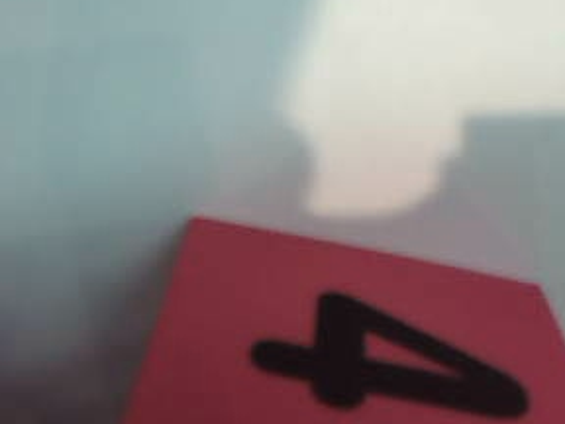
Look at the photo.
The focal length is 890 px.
What's the z-distance of the spot at pixel (65,287) from the camera?
1. 5 in 2. 3 in 3. 1 in
Answer: 1.
Find the distance between the spot at pixel (181,342) and the camera.
1. 4 in 2. 7 in
Answer: 1.
Is the spot at pixel (303,95) at less than 7 in from the camera?
1. No 2. Yes
Answer: 2.
By what amount is the spot at pixel (344,258) deeper than the spot at pixel (485,407)? No need to be exact.
Answer: 1 in
